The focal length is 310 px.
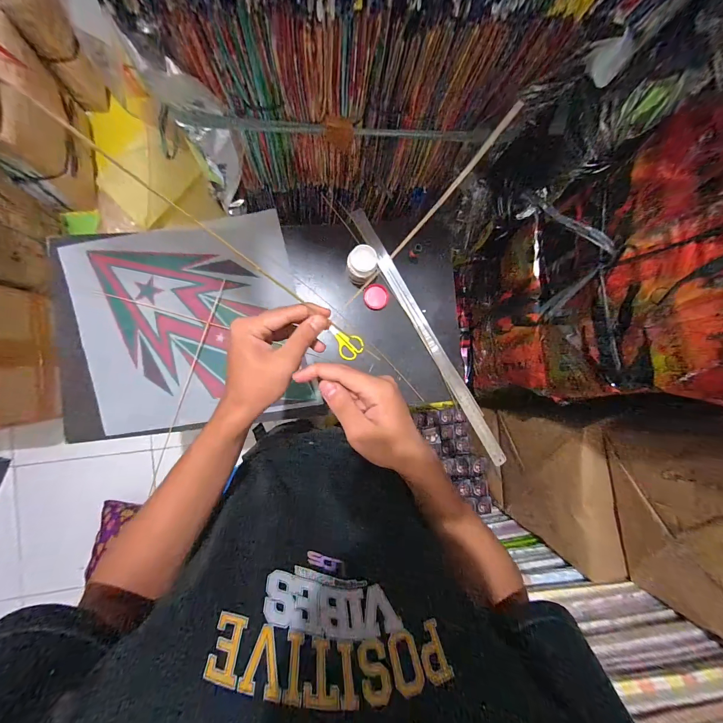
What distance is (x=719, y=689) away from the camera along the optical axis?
50.2 cm

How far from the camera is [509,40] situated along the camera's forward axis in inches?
15.99

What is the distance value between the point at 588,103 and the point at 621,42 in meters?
0.200

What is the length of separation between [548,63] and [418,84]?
0.586 feet

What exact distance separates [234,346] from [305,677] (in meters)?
0.246

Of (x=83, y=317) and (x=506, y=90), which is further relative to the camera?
(x=83, y=317)

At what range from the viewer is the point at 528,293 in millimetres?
719

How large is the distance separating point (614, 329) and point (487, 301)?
401mm

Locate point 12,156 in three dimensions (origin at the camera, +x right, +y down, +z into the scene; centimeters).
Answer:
(-112.4, -65.9, 101.0)

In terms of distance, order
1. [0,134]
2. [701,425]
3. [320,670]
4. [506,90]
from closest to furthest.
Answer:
1. [320,670]
2. [506,90]
3. [701,425]
4. [0,134]

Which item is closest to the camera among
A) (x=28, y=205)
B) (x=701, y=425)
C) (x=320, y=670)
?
(x=320, y=670)

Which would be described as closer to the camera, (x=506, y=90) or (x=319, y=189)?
(x=506, y=90)

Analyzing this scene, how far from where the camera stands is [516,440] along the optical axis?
976mm

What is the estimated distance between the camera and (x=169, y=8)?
33.7cm

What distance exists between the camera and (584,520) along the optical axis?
74.8 cm

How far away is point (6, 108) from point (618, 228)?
1.634 m

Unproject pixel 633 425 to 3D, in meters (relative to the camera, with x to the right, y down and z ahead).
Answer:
(0.583, 0.138, 0.673)

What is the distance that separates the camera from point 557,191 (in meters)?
0.709

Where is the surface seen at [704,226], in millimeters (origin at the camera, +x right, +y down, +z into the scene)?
(399, -157, 365)

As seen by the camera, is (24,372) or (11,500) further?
(11,500)

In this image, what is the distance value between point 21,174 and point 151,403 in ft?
3.592

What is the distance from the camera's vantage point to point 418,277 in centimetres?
68.8

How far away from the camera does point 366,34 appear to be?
0.387 metres
